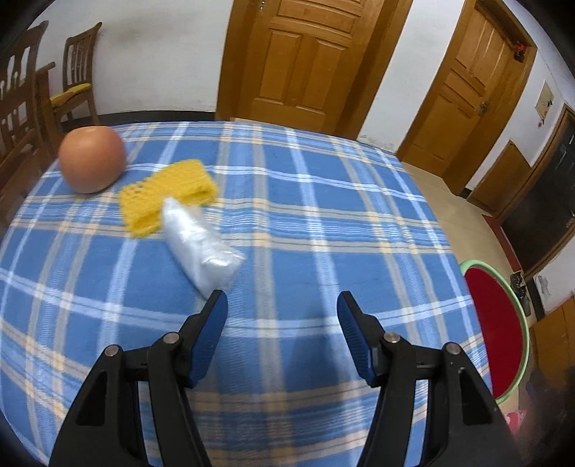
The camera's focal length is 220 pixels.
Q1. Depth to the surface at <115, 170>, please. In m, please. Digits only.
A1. 0.158

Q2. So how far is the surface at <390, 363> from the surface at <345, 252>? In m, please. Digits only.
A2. 0.121

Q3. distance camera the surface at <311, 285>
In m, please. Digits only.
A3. 0.153

